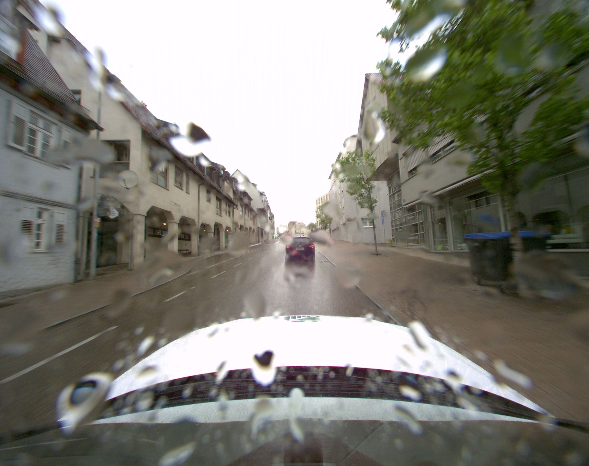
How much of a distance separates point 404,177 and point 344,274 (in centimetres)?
780

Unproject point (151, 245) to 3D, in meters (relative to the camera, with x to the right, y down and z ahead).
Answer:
(-11.42, 1.04, 17.06)

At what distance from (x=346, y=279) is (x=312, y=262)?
488 cm

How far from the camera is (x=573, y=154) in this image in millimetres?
6261

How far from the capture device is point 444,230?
40.1ft

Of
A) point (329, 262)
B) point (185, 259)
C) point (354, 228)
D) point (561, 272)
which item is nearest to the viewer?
point (561, 272)

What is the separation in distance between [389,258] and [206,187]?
17271 mm

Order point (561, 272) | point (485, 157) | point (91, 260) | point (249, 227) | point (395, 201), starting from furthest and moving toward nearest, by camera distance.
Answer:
point (249, 227) > point (395, 201) > point (91, 260) > point (561, 272) > point (485, 157)

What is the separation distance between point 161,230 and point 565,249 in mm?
22507

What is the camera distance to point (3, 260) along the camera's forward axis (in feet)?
20.0

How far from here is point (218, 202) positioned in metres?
24.2

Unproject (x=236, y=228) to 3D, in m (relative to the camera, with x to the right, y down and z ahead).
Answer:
(-9.27, -0.46, 32.69)

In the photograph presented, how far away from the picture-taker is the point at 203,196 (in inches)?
786

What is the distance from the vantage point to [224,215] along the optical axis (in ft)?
85.5

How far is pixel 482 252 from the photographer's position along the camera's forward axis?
527 cm

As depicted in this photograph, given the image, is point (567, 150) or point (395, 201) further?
point (395, 201)

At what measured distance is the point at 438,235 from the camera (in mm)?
12373

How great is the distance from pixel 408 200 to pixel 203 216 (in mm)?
16504

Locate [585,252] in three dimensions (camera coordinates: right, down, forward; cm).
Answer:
(773, 56, 595)

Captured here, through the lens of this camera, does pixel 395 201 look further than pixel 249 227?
No

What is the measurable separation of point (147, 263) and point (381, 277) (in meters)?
14.0

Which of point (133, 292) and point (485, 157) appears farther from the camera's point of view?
point (133, 292)

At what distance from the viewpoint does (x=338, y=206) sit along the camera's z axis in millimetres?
41316
